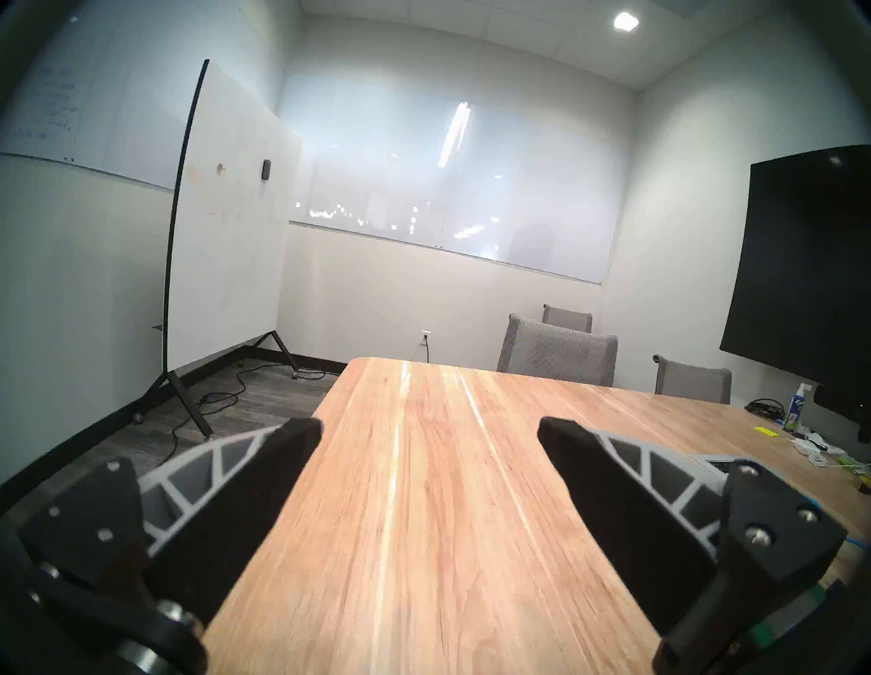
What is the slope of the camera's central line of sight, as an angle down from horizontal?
About 10 deg.
